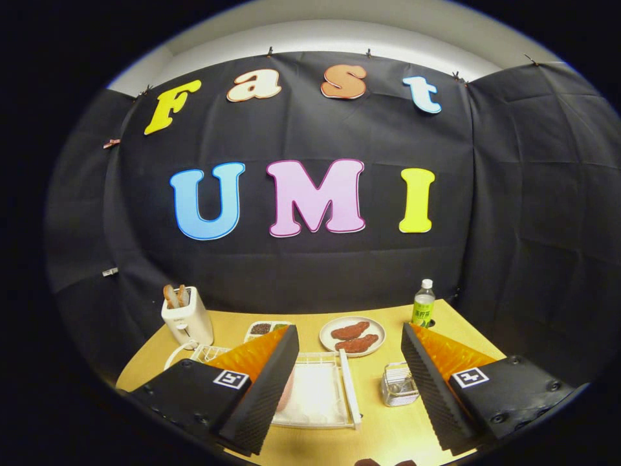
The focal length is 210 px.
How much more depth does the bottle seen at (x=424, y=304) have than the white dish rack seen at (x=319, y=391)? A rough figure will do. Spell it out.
fourteen centimetres
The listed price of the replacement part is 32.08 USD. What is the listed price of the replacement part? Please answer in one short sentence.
The listed price is 32.08 USD.
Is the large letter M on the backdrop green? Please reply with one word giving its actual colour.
Purple
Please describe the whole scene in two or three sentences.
A light wooden table holds a white appliance with brown items in its top, a plate with two reddish-brown pieces of food, a bottle with a green label, a small metal basket and a white rack. Behind it hangs a black cloth backdrop bearing large colourful letters that read "Fast UMI". The two fingers of a gripper, with black and orange parts, extend into the foreground.
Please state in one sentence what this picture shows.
The picture shows a wide-angle view of a gripper in front of a wooden table holding various kitchen-style items, with colourful letters on a black backdrop behind it.
